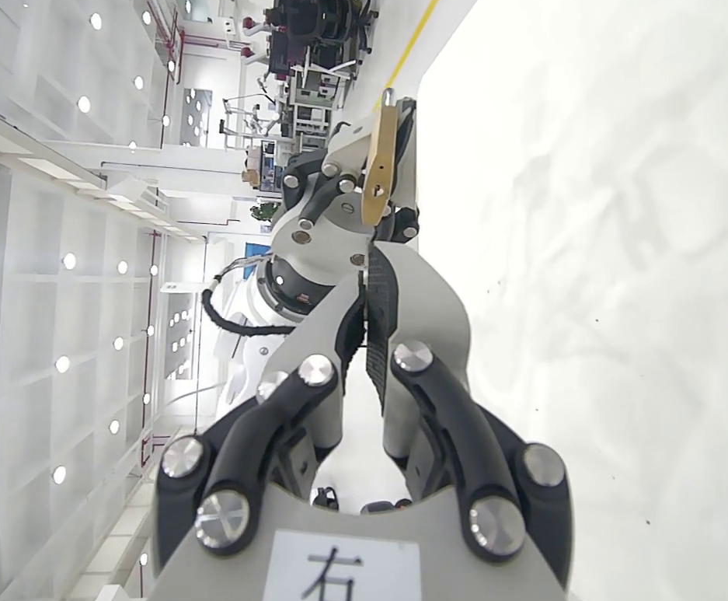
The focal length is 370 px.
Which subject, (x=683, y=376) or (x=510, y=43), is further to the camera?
(x=510, y=43)

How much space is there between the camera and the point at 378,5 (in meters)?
3.559

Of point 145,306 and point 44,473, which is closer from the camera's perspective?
point 44,473

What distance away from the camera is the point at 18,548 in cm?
336.5

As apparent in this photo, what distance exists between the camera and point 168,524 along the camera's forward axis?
6.3 cm

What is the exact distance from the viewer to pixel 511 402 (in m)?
0.387

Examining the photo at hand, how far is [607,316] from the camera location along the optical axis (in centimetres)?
27.1

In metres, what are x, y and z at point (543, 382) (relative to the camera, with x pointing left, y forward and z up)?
(-0.162, 0.341, -0.071)

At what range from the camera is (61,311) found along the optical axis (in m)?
4.089

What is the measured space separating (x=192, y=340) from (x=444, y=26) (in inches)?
224.64

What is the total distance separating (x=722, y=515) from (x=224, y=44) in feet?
25.013

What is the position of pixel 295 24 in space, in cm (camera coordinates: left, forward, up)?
(71.6, 366.6, 301.5)

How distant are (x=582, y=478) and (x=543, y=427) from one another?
5.1 cm

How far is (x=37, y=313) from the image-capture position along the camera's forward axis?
3690mm

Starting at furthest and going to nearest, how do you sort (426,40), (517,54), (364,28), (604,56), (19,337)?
(364,28) > (19,337) > (426,40) > (517,54) > (604,56)

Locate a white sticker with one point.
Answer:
(340, 583)

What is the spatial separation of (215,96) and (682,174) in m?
7.166

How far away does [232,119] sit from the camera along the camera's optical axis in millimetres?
6008
